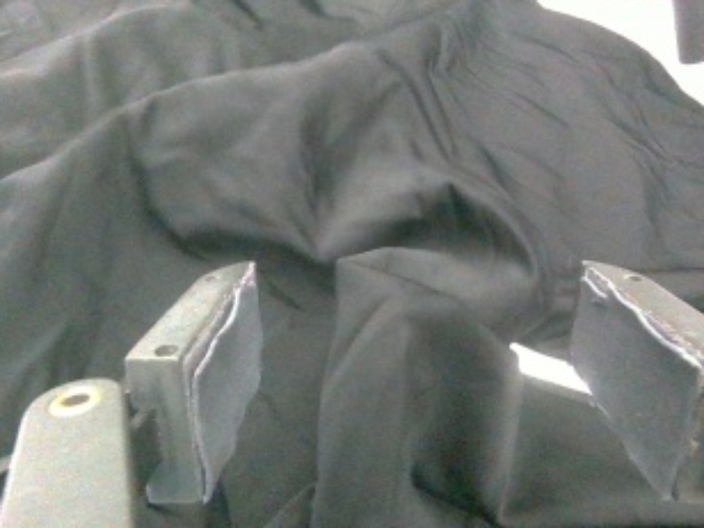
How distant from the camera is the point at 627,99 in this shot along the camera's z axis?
282 millimetres

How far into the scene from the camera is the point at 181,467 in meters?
0.069

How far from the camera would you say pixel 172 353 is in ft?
0.231

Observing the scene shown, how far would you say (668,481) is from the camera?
70 millimetres

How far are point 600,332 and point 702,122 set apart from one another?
264 mm

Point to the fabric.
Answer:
(419, 378)

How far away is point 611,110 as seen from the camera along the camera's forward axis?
0.899 ft

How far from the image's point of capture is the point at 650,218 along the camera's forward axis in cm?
23.3

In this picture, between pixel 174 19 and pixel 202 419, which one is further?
pixel 174 19

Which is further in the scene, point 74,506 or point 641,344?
point 641,344

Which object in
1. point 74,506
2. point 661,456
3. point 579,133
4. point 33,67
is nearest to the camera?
point 74,506

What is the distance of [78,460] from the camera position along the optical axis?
55mm

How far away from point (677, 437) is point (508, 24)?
0.980 ft

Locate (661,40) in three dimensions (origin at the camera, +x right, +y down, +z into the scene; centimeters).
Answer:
(21.0, -15.2, 32.8)

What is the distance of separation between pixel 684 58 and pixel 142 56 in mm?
292

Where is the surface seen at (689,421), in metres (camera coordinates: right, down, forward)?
(0.047, 0.022, 0.067)

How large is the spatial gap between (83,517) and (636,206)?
253mm

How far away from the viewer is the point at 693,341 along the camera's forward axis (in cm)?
6.8
